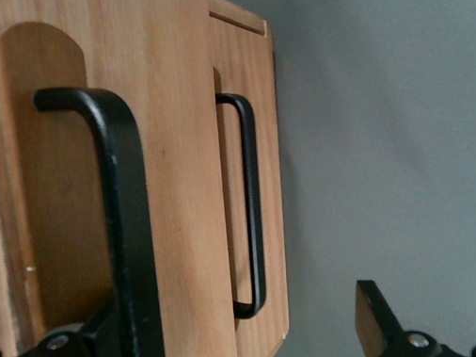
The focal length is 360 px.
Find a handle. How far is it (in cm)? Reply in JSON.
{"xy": [118, 219], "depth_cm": 11.5}
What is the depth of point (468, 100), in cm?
30.4
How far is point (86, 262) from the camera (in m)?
0.143
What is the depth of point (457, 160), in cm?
31.4
